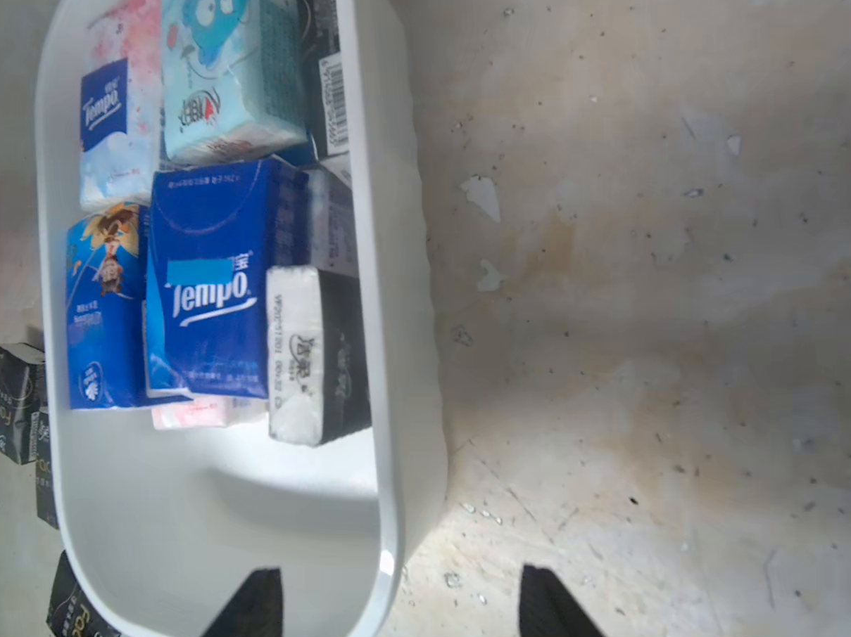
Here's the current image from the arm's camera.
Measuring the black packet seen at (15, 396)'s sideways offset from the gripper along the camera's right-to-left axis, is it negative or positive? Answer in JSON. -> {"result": "positive"}
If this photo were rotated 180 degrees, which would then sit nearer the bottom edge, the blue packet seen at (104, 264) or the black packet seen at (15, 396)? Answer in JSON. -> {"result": "the blue packet"}
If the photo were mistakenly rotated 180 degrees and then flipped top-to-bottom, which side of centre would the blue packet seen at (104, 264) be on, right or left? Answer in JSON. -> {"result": "right"}
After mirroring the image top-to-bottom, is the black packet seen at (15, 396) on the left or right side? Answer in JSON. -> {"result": "left"}
